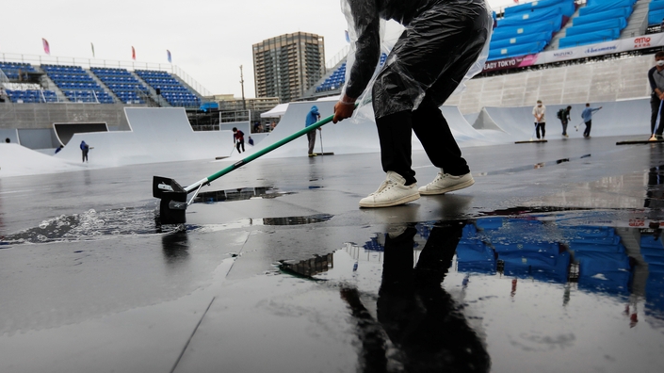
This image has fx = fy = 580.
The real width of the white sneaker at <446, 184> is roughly 13 centimeters.
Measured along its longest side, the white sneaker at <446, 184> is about 32 centimeters.
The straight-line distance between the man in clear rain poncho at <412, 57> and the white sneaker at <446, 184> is 74 centimeters.
